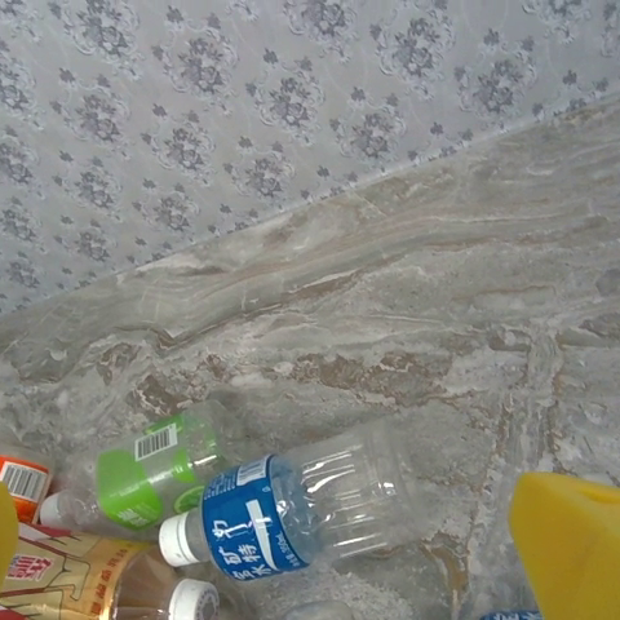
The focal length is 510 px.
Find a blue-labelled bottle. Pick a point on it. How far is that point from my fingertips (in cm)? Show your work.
Where the fingertips would meet: pixel (263, 501), depth ≈ 9.3 cm
Blue-labelled bottle: pixel (328, 500), depth ≈ 26.6 cm
Ahead = object depth - fingertip depth = 26.6 - 9.3 = 17.3 cm
Right of the fingertips ≈ 3.7 cm
Down from the fingertips ≈ 6.5 cm
Total distance = √(ahead² + right² + down²) = √(17.3² + 3.7² + 6.5²) = 18.8 cm
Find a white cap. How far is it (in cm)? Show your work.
Pixel: (194, 601)
Opposite edges: (171, 599), (218, 599)
Span in the image = 218 - 171 = 47 px
Real span ≈ 2.8 cm
Distance = focal length · real span / span in the image = 510 · 2.8 / 47 = 30.4 cm
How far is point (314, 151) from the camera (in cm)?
50.3
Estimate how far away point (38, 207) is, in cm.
56.6
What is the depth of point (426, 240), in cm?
42.2
